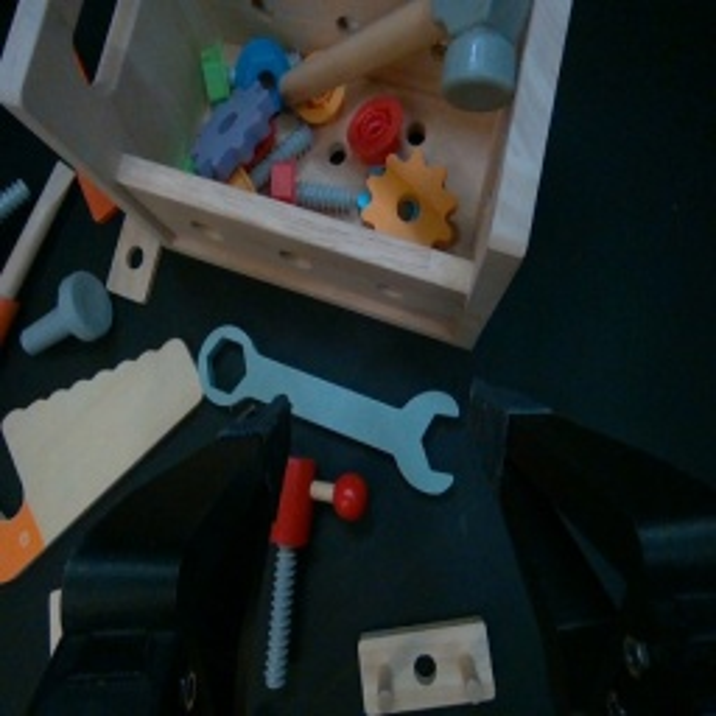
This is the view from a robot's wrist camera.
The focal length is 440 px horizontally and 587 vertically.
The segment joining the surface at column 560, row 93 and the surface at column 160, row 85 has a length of 237 mm.
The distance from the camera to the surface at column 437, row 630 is 233 mm.
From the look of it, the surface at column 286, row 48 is 270 mm from the camera.
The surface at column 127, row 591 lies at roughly 70 mm from the camera.
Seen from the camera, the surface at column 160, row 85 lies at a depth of 235 mm.
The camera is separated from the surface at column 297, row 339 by 270 mm.
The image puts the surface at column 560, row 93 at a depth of 273 mm.
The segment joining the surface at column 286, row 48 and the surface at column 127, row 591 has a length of 263 mm.
